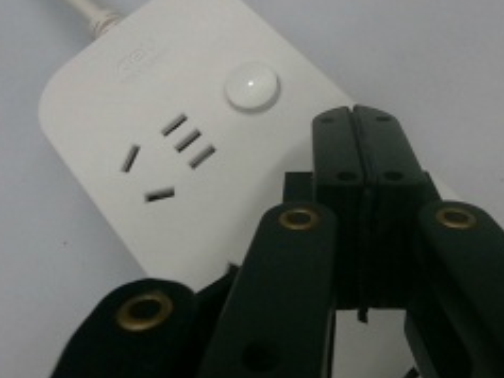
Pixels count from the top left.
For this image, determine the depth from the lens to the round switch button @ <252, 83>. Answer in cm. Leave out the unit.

12.4

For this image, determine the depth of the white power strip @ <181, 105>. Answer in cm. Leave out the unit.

12.6

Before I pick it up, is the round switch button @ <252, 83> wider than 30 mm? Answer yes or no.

No.

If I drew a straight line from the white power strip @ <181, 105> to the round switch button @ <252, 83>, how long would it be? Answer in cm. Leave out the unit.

2.0

